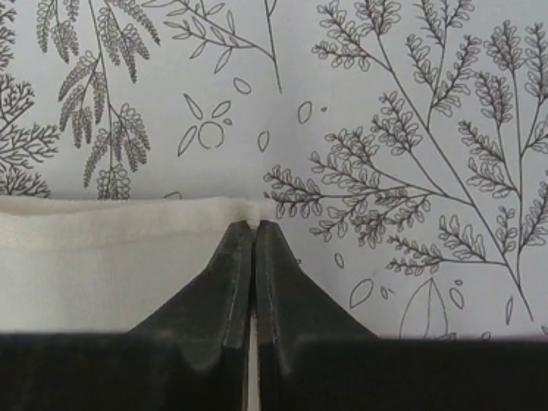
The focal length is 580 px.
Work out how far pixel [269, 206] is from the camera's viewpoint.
17.4 centimeters
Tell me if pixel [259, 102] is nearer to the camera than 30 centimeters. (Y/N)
Y
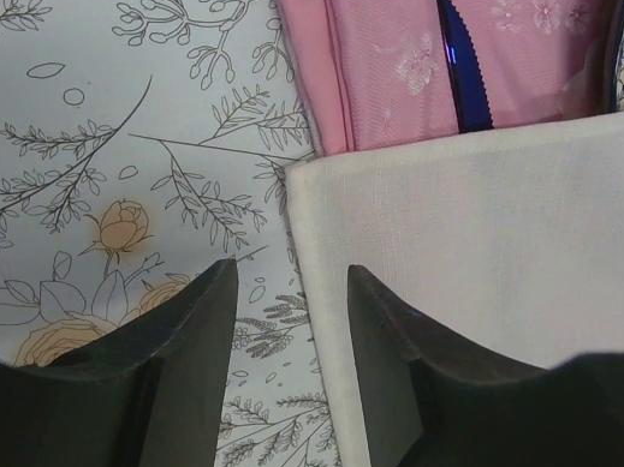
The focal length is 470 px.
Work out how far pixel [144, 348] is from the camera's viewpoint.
8.0 centimeters
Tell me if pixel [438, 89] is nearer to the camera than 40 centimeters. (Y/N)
Y
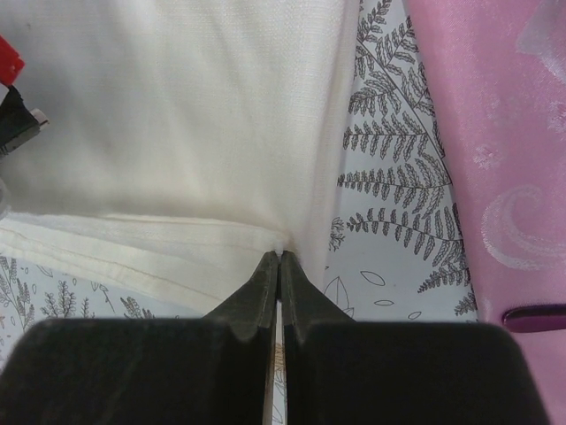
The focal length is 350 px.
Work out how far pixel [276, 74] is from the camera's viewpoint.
15.9 centimeters
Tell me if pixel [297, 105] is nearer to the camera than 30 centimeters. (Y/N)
Y
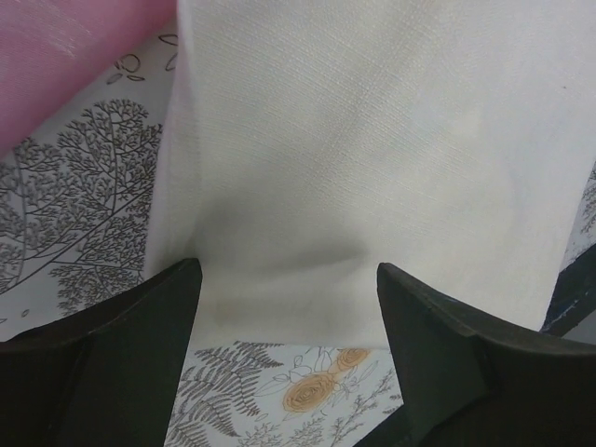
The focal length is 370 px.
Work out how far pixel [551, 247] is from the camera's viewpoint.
20.5 centimeters
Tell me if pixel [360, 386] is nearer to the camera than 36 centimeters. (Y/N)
Y
